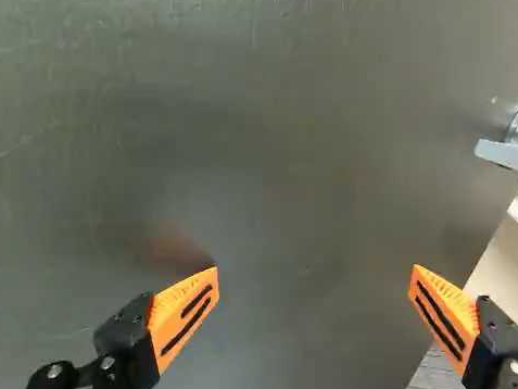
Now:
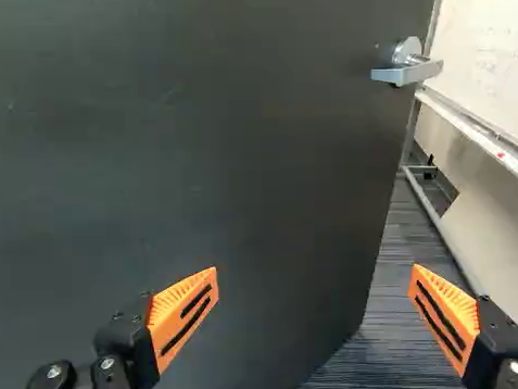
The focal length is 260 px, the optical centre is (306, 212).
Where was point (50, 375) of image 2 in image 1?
on the gripper
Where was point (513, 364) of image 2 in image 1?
on the gripper
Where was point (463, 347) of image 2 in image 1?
on the gripper
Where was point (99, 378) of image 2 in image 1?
on the gripper
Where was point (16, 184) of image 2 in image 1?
out of view
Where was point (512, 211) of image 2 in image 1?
out of view
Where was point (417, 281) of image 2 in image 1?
on the gripper
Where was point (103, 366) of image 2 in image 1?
on the gripper
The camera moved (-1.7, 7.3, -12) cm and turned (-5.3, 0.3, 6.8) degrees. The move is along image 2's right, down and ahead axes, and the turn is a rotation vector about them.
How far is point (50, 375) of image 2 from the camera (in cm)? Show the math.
Same point in image 1: it moves with the camera, so can't triangulate
Estimated depth ≈ 9.8 cm
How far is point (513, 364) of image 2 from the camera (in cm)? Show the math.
Same point in image 1: it moves with the camera, so can't triangulate
Estimated depth ≈ 10.0 cm
